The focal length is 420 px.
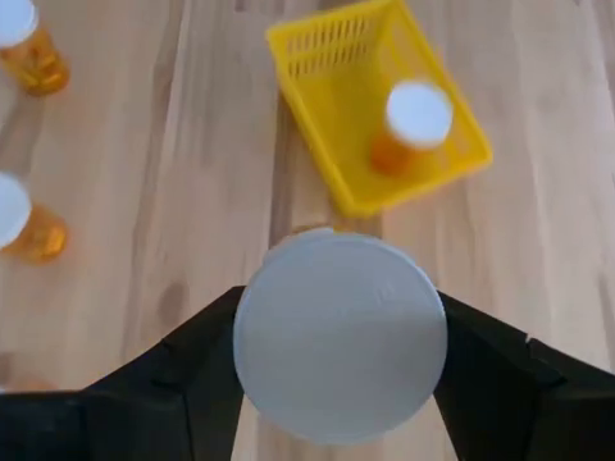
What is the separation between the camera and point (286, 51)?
0.31 m

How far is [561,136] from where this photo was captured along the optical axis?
1.205 feet

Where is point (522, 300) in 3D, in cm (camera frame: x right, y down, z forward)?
(16.5, 5.4, 32.0)

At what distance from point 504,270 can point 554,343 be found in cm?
6.4

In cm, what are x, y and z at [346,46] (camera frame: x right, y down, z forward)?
(3.2, -15.0, 33.8)

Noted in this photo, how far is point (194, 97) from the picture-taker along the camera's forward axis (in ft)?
1.10

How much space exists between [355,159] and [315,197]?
4.7cm

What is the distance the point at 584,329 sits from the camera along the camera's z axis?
1.048ft

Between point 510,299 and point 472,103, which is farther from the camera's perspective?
point 472,103

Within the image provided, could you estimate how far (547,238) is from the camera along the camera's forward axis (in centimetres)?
33.8

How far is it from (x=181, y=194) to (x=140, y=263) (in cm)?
5.9

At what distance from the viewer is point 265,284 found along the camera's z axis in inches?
2.94

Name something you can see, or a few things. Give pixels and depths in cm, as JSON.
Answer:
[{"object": "white cap", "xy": [340, 336], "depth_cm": 7.6}]

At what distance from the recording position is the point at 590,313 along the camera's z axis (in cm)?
32.4

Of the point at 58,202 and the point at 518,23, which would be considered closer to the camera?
the point at 58,202

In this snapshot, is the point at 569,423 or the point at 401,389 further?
the point at 401,389

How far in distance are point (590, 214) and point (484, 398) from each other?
13.65 inches

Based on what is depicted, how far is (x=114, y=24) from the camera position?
0.34m
